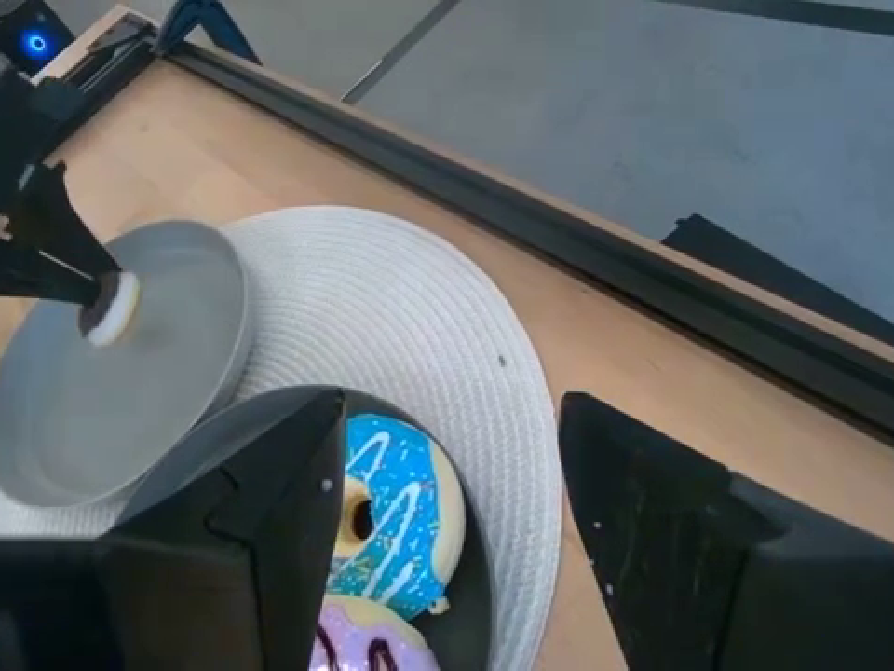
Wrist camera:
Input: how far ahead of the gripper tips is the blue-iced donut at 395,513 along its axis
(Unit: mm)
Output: 85 mm
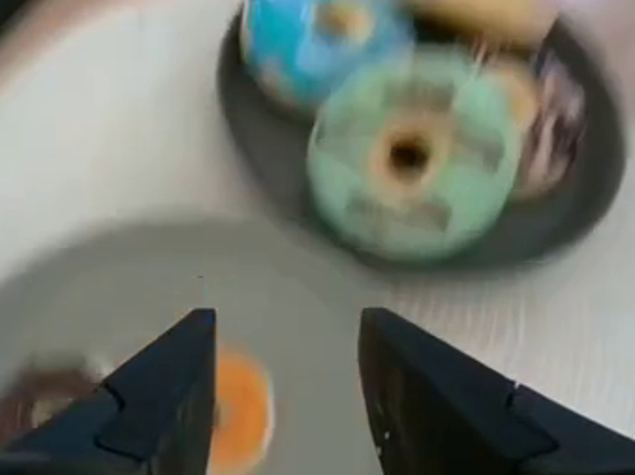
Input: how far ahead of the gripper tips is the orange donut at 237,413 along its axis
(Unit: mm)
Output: 90 mm
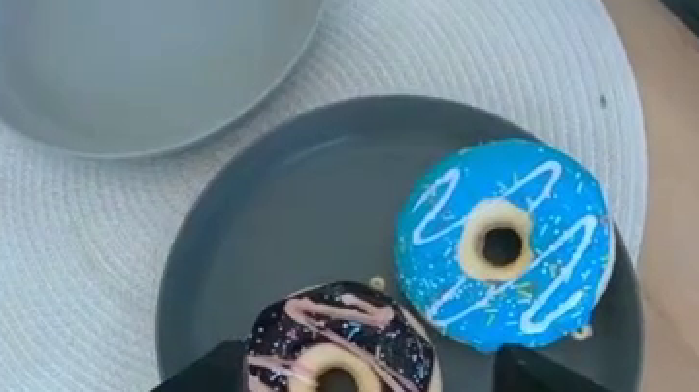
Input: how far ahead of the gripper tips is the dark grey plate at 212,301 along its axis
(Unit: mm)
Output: 153 mm
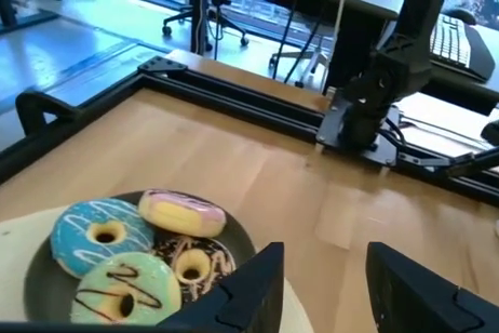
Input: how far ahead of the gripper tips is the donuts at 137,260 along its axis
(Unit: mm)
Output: 140 mm
